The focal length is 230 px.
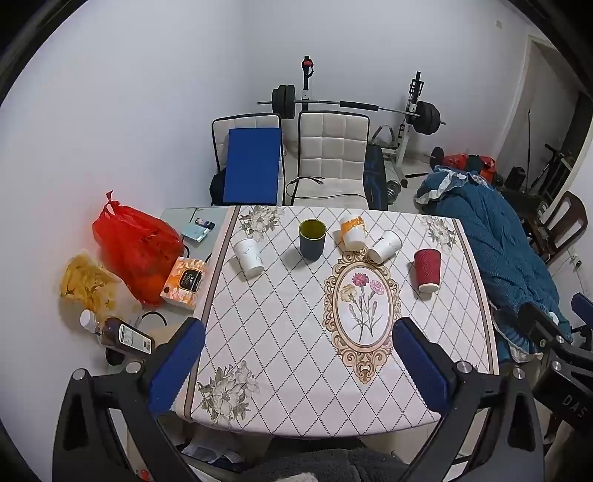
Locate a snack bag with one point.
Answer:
(87, 284)

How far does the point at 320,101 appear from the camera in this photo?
1671mm

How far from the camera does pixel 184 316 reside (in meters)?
0.554

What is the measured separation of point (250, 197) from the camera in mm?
1152

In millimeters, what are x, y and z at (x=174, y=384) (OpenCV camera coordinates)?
(-53, 57, 75)

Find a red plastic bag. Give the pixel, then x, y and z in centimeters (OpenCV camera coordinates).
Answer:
(137, 248), at (-42.9, -0.8, 50.0)

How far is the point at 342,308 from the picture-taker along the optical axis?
1.857 ft

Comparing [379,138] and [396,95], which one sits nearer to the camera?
[396,95]

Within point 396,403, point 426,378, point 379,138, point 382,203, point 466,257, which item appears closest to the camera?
point 426,378

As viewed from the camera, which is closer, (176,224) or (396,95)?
(176,224)

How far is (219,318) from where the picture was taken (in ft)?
1.814

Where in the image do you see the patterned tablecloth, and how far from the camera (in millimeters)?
[297, 352], 503 millimeters

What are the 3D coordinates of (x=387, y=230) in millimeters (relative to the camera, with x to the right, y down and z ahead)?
(263, -62, 632)

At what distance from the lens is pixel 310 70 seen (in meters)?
1.466

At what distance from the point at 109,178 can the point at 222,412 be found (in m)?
0.707

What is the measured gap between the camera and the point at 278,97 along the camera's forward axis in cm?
153.0

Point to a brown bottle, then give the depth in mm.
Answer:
[122, 334], 371 mm

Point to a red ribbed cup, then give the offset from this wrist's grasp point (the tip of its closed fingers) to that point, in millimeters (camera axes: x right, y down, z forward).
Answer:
[427,270], offset (355, 16, 422)

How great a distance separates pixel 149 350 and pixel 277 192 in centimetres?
96.0

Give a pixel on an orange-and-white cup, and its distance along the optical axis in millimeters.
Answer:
(352,232), 630 millimeters

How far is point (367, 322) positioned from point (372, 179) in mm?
1516

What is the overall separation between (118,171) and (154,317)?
460 mm

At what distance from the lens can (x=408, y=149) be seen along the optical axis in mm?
2221
